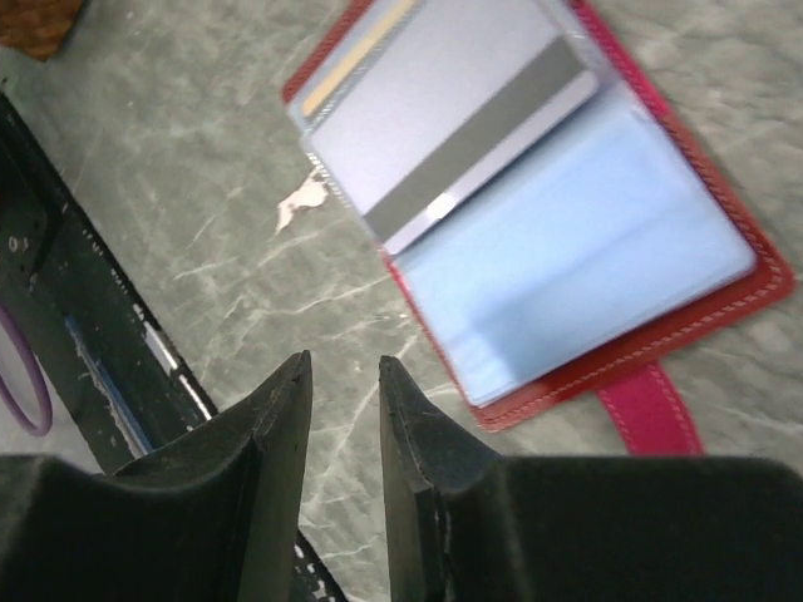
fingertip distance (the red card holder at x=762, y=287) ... 11cm
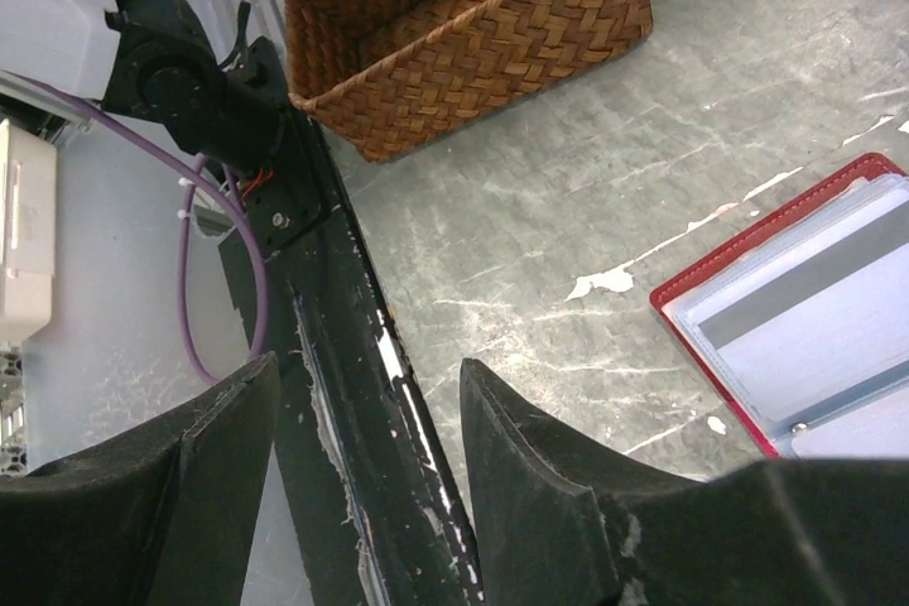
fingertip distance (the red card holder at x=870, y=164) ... 23cm
